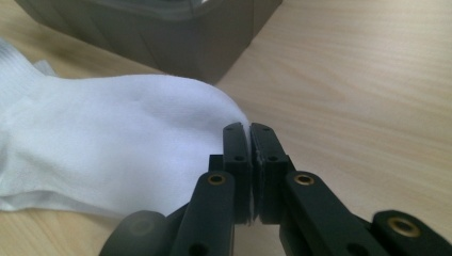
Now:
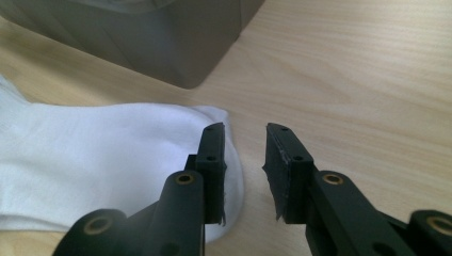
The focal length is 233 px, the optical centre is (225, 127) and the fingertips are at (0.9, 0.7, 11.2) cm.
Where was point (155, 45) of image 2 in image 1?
[184, 47]
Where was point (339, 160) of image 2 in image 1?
[336, 147]
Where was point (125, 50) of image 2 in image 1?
[154, 51]
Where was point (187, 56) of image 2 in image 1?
[209, 58]
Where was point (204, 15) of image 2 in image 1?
[225, 25]
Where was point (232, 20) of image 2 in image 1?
[247, 30]
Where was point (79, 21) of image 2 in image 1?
[117, 26]
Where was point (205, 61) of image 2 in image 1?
[222, 63]
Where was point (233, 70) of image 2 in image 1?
[245, 72]
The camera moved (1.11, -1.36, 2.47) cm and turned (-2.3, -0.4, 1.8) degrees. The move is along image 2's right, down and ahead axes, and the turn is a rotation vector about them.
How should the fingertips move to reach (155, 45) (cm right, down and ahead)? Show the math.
Same point in image 1: (184, 47)
Lens distortion: small
Corrected for the turn = (184, 47) rotated by (2.3, 0.4, -1.8) degrees = (182, 38)
Disparity in x = 182 - 155 = 27 px
Pixels from centre = 182 - 225 = -43 px
Depth = (focal length × move right - pixels from centre × move ahead) / disparity = (233 × 1.11 - (-43) × 2.47) / 27 = (258.63 - (-106.21)) / 27 = 364.84 / 27 = 13.5 cm
Right of the camera = (x - centre x) × depth / focal length = (155 - 225) × 13.5 / 233 = -4.1 cm
Down from the camera = (y - centre y) × depth / focal length = (45 - 127) × 13.5 / 233 = -4.8 cm
From the fingertips = (right, down, depth) - fingertips = (-4.1, -4.8, 13.5) - (0.9, 0.7, 11.2) = (-5.0, -5.5, 2.3) cm
If I closed now, would that point be between the fingertips? no
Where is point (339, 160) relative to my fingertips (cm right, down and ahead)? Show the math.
Same point in image 1: (336, 147)
Lens distortion: small
Corrected for the turn = (336, 147) rotated by (2.3, 0.4, -1.8) degrees = (338, 134)
Disparity in y = 134 - 160 = -26 px
Pixels from centre = 134 - 127 = 7 px
Depth = (focal length × move down - pixels from centre × move ahead) / disparity = (233 × (-1.36) - 7 × 2.47) / (-26) = (-316.88 - 17.29) / (-26) = -334.17 / (-26) = 12.9 cm
Right of the camera = (x - centre x) × depth / focal length = (339 - 225) × 12.9 / 233 = 6.3 cm
Down from the camera = (y - centre y) × depth / focal length = (160 - 127) × 12.9 / 233 = 1.8 cm
From the fingertips = (right, down, depth) - fingertips = (6.3, 1.8, 12.9) - (0.9, 0.7, 11.2) = (5.4, 1.1, 1.7) cm
If I closed now, would that point be between the fingertips? no
